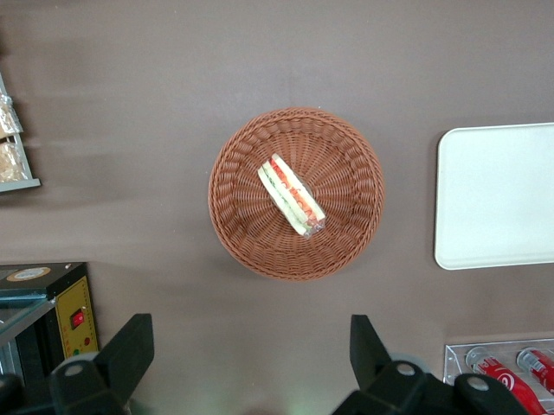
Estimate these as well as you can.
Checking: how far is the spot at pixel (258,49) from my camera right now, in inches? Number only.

22

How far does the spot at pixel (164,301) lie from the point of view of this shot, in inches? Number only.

25

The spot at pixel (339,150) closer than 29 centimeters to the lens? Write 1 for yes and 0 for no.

0

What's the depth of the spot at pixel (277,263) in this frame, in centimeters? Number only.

60

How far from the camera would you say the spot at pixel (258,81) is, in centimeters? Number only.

57

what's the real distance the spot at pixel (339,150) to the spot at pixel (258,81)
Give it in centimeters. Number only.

18

